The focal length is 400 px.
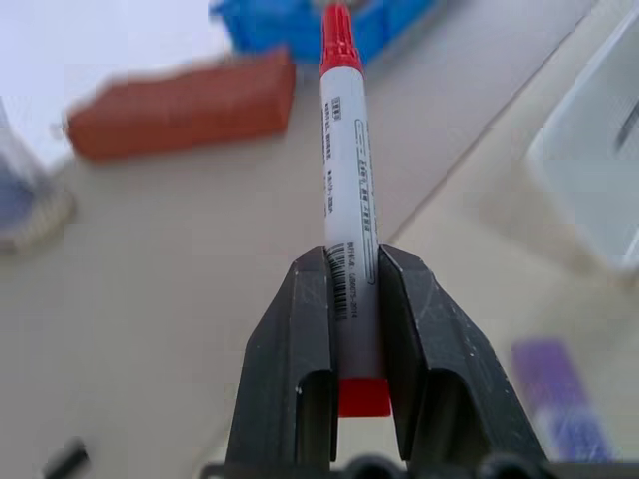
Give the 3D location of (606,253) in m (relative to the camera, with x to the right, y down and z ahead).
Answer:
(0.154, 0.007, 0.209)

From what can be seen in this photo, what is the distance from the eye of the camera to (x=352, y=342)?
80 millimetres

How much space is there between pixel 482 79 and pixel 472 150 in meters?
0.11

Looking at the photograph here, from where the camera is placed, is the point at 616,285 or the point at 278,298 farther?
the point at 616,285

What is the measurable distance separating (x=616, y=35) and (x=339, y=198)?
247 mm

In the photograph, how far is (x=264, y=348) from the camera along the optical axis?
0.215ft

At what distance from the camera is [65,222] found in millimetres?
377

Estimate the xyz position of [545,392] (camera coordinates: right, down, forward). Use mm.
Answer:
(102, 69, 177)

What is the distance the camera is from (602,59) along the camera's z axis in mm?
219

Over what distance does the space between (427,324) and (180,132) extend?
1.227 ft

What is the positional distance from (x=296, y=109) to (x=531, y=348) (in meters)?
0.31

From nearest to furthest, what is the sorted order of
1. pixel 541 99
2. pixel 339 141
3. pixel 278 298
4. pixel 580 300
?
pixel 278 298
pixel 339 141
pixel 580 300
pixel 541 99

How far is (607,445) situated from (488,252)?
4.50 inches

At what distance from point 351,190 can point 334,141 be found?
16mm

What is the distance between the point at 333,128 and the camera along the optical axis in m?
0.11

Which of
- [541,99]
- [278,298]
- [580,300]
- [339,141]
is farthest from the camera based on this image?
[541,99]

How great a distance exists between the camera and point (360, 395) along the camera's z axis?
0.258 feet

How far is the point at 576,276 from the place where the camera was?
0.729ft

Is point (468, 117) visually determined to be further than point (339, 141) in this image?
Yes

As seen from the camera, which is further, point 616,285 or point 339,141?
point 616,285

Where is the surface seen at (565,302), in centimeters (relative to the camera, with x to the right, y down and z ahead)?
(13.5, 3.4, 21.5)

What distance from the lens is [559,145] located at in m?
0.20

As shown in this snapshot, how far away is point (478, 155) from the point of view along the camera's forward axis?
30.4 centimetres
